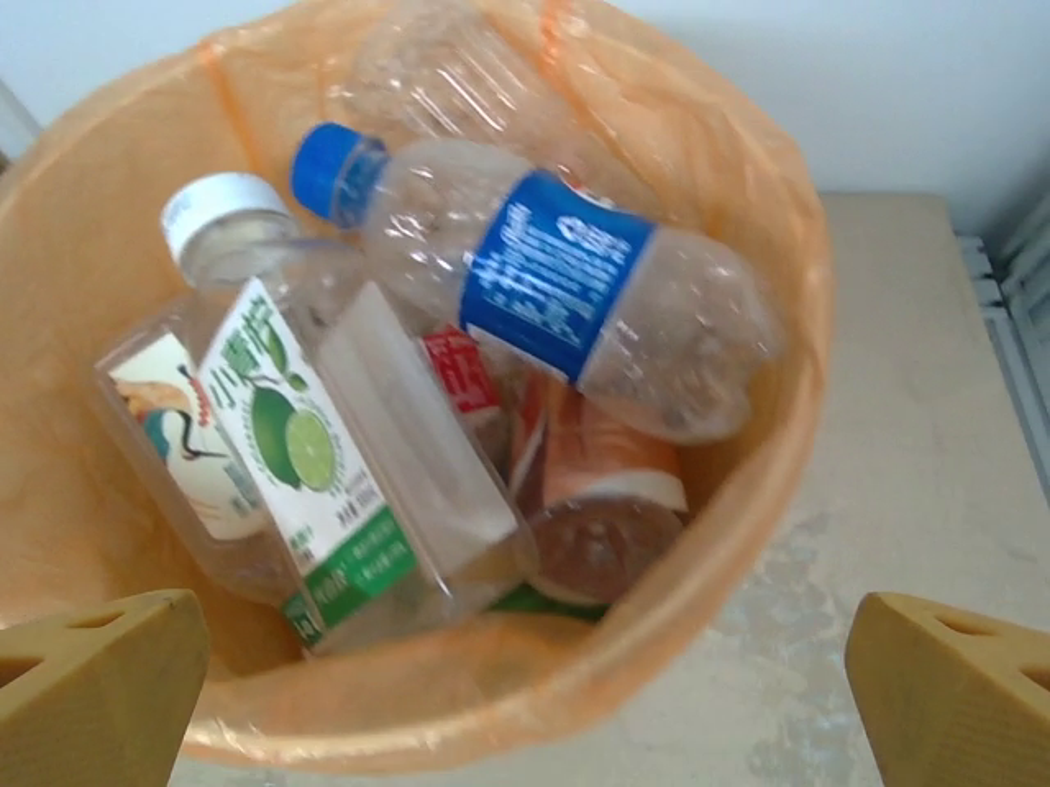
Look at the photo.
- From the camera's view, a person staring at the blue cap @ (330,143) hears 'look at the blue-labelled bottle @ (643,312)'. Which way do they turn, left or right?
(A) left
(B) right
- (B)
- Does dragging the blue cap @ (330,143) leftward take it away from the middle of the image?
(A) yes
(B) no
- (A)
